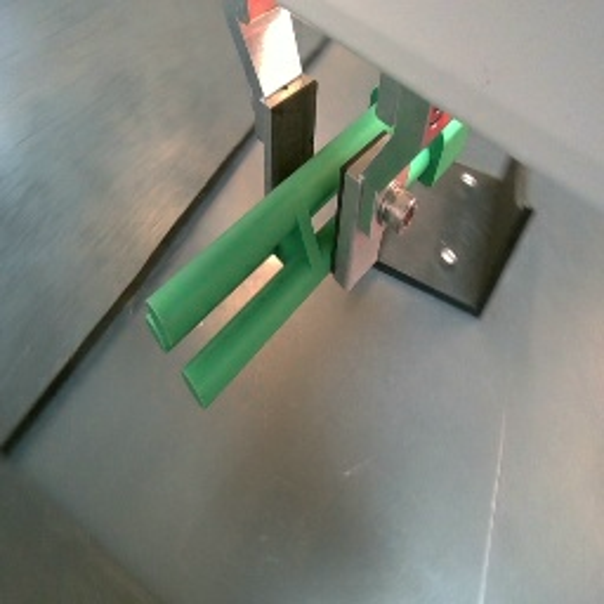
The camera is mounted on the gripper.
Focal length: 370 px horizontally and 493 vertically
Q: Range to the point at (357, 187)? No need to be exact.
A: 5 in
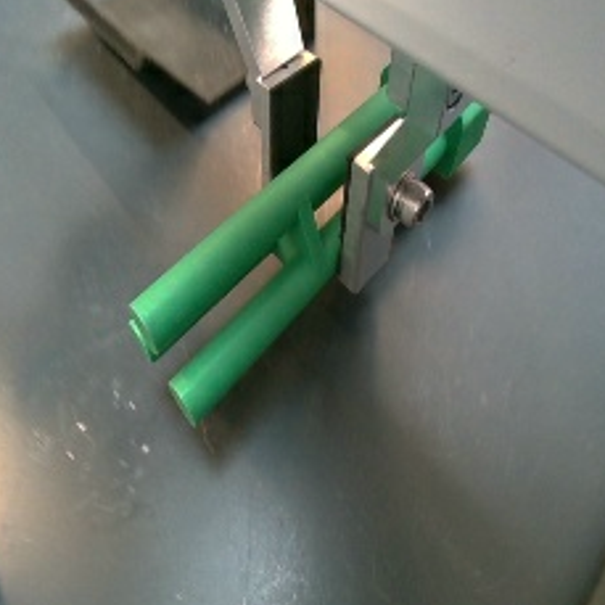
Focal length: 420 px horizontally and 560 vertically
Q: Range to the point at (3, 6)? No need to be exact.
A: 11 in
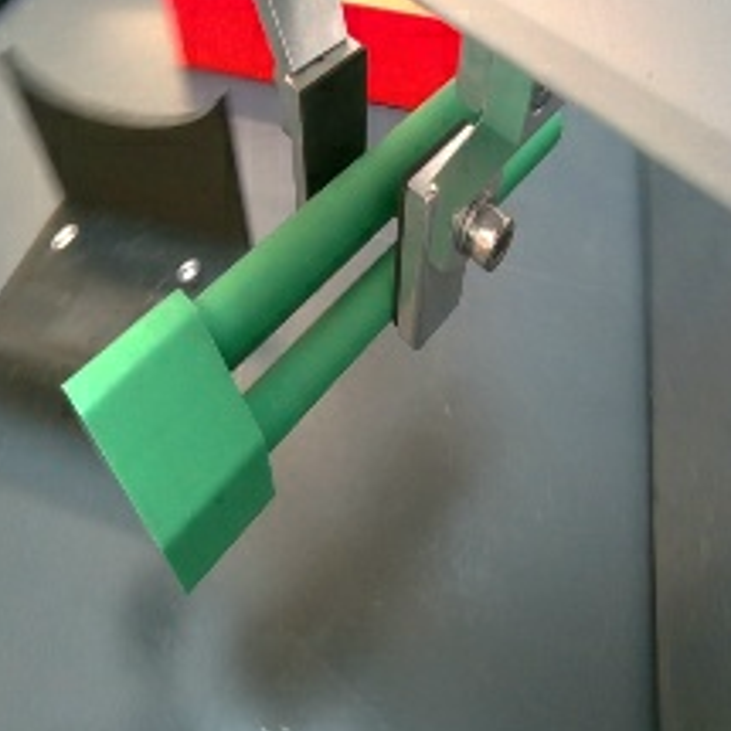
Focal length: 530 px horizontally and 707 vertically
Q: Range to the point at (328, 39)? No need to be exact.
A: 6 in
